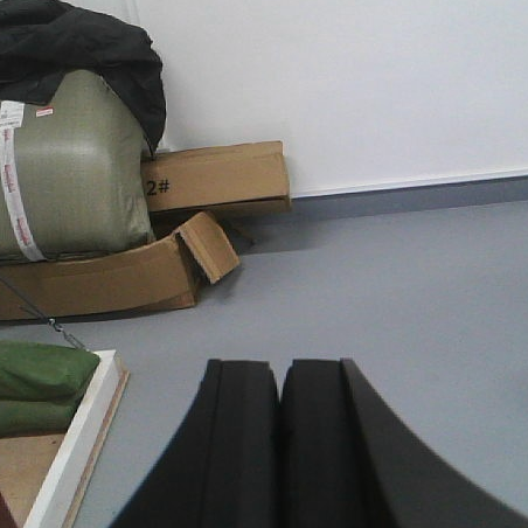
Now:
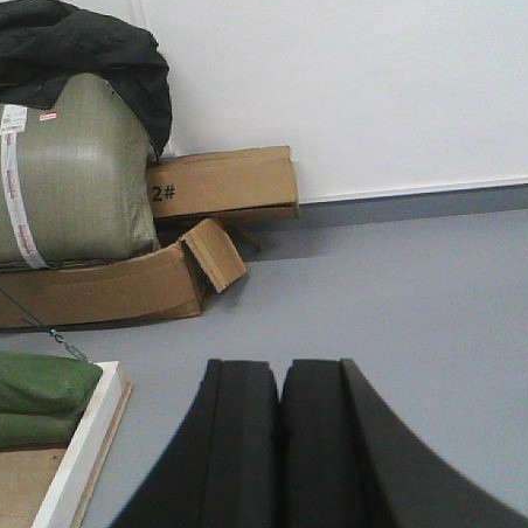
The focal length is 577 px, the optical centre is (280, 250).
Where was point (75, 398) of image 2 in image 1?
[74, 385]
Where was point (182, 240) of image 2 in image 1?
[177, 232]
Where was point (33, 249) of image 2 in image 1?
[31, 242]
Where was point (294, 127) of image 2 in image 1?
[286, 123]
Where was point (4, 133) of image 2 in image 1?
[1, 129]
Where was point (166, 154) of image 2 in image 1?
[160, 150]
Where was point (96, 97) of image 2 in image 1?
[91, 93]
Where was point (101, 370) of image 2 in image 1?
[98, 359]
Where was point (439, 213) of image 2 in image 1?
[428, 206]
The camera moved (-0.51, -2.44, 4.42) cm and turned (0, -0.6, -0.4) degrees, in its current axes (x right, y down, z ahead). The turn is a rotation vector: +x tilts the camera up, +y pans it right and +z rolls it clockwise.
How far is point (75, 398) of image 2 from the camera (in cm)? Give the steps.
In image 1: (74, 385)
Lens distortion: small
Corrected for the turn = (74, 385) rotated by (0, 0.6, 0.4) degrees = (80, 383)
Shift in y = 383 - 398 = -15 px
Pixels from centre = 383 - 250 = 133 px
Depth = (focal length * move down - pixels from centre * move ahead) / shift = (577 * (-2.44) - 133 * 4.42) / (-15) = (-1407.88 - 587.86) / (-15) = -1995.74 / (-15) = 133.0 cm
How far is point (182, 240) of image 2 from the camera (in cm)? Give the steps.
In image 1: (177, 232)
Lens distortion: small
Corrected for the turn = (177, 232) rotated by (0, 0.6, 0.4) degrees = (183, 231)
Shift in y = 231 - 240 = -9 px, too small to triangulate
Depth by eye ≈ 172.8 cm
